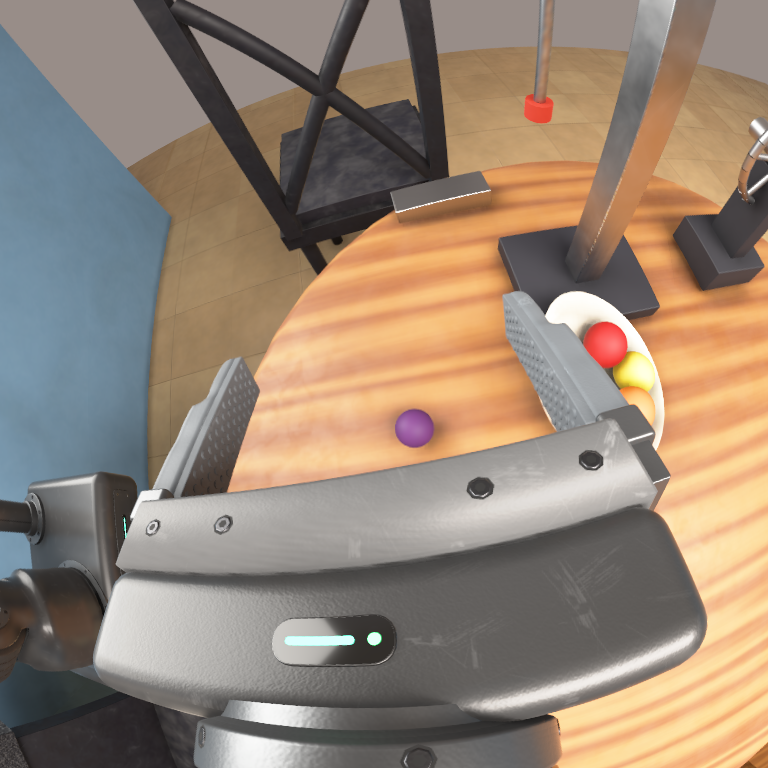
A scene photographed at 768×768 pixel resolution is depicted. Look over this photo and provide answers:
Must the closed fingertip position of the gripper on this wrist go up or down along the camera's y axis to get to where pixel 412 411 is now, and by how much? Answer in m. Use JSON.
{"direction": "down", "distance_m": 0.045}

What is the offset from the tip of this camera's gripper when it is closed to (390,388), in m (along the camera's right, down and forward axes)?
(0.013, 0.021, 0.286)

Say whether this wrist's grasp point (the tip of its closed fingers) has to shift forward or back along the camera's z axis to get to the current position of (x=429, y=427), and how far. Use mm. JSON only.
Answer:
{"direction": "forward", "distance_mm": 232}

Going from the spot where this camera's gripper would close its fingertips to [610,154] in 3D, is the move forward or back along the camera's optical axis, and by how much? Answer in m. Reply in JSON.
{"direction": "forward", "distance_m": 0.086}

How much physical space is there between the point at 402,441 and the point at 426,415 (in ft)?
0.121

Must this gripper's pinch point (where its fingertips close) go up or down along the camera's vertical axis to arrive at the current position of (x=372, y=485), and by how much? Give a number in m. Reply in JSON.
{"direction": "down", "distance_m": 0.035}

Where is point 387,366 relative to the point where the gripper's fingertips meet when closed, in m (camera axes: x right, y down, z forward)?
(0.009, -0.005, 0.294)

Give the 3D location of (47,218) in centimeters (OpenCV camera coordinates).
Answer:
(-124.5, -61.3, 90.4)

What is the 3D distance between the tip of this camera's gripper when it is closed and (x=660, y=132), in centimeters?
28.1

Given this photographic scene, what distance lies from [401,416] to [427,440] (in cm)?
3.7

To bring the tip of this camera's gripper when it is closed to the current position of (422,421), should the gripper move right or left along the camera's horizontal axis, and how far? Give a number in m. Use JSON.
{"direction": "right", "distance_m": 0.044}

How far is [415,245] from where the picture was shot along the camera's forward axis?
49.3 centimetres

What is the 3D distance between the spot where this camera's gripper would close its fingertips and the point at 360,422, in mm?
287

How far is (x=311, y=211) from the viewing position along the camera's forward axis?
2.678 ft

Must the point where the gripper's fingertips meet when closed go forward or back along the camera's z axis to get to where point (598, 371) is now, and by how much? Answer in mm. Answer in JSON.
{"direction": "back", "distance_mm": 61}

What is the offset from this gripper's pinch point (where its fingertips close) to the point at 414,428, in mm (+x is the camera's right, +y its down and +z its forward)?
(36, 61, 226)

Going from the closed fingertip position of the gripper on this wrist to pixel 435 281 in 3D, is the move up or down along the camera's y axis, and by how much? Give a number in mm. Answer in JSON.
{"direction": "up", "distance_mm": 116}

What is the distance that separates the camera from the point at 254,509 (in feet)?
0.228

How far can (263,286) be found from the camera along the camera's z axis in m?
1.469

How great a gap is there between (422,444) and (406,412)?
0.038 meters
